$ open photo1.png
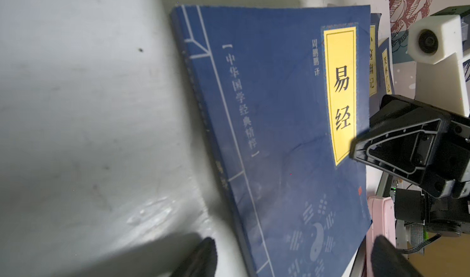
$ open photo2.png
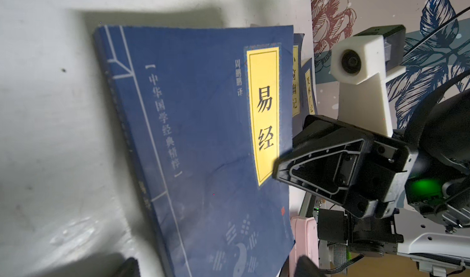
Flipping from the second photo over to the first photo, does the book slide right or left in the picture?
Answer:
Right
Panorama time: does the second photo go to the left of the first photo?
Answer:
No
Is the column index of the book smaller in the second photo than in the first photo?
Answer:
Yes
